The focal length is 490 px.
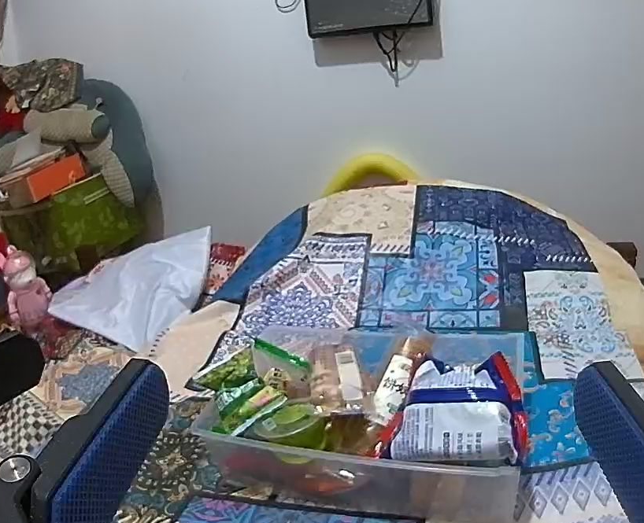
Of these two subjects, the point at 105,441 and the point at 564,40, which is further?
the point at 564,40

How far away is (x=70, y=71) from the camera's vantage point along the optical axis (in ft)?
5.74

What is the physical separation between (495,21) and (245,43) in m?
0.83

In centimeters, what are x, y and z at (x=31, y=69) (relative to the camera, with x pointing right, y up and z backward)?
(-128.3, 79.9, -172.5)

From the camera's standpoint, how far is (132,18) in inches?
63.72

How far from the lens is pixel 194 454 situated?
43.3 cm

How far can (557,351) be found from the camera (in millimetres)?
484

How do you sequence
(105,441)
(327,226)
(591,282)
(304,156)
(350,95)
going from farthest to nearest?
(304,156) → (350,95) → (327,226) → (591,282) → (105,441)

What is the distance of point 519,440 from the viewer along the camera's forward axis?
29.1 centimetres

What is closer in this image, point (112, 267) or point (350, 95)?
point (112, 267)

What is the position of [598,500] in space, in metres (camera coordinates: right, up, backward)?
(0.204, -0.187, -0.295)

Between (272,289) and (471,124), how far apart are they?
1.01 metres

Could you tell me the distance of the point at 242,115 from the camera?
1658 mm

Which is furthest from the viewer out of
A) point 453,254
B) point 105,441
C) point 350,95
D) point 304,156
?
point 304,156

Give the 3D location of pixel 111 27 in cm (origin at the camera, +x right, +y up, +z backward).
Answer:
(-86.6, 91.2, -166.2)

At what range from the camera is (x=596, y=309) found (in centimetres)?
56.6

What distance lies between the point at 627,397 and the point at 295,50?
160.0 cm

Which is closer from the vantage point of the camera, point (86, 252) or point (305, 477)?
point (305, 477)

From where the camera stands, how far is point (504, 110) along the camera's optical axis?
138.4cm

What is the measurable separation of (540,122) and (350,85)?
0.62 metres

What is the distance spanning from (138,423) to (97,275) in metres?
1.28

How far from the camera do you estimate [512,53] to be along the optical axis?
1296 mm

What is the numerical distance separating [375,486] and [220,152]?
158.2 cm
